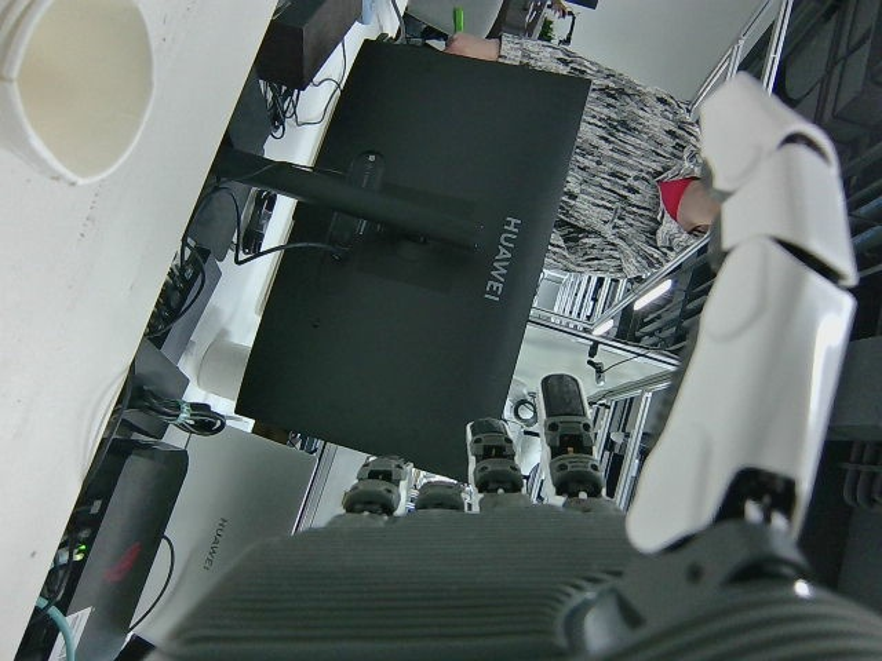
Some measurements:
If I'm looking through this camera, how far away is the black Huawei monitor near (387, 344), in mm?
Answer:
Close to 755 mm.
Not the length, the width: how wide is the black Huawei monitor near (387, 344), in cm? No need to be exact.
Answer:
The black Huawei monitor near (387, 344): about 32 cm.
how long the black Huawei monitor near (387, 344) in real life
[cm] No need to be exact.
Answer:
Roughly 52 cm at its longest.
